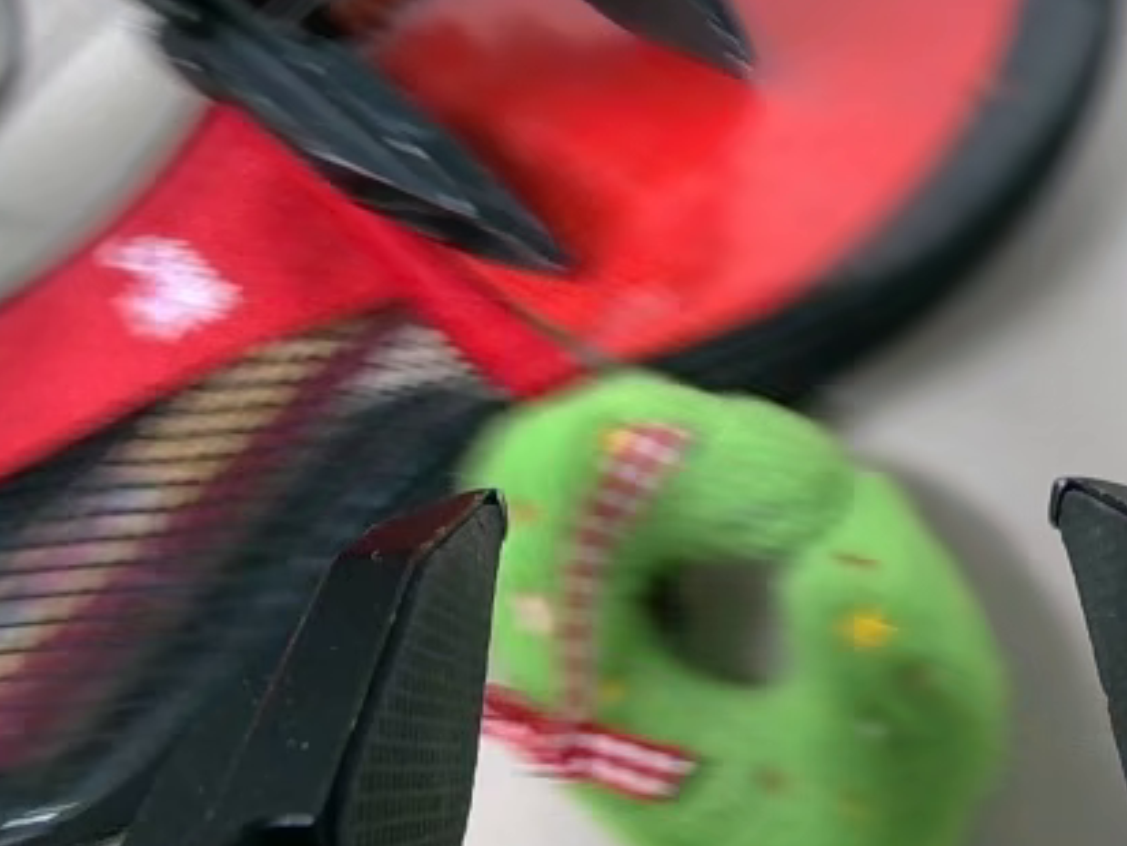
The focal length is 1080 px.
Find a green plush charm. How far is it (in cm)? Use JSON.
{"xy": [817, 795], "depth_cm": 13.2}
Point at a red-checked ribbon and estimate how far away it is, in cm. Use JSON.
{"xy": [560, 743], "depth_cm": 14.3}
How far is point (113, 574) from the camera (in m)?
0.186
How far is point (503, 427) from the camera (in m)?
0.170
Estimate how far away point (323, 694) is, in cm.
6.7
